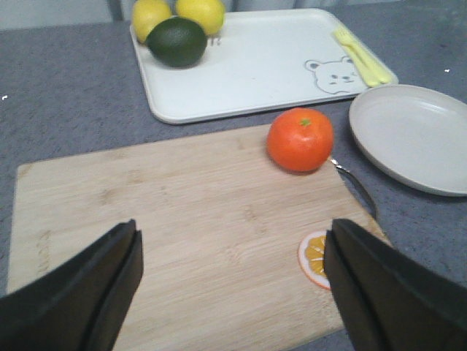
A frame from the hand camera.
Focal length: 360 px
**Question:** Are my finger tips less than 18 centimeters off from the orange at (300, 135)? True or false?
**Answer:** false

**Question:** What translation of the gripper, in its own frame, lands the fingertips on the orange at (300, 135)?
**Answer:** right 7.2 centimeters, down 3.3 centimeters and forward 25.5 centimeters

